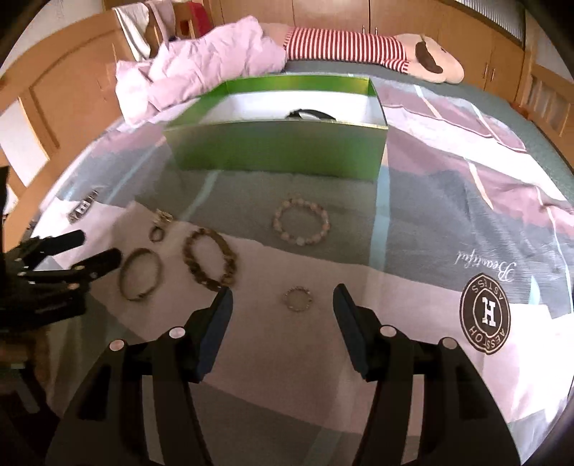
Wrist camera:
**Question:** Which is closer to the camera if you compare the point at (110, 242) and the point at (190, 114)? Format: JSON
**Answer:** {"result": "point at (110, 242)"}

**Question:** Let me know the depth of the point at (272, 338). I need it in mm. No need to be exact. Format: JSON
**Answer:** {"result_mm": 152}

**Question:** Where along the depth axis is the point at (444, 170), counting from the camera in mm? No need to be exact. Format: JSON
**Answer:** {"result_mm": 215}

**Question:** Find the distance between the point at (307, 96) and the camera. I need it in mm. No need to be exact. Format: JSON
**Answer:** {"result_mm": 343}

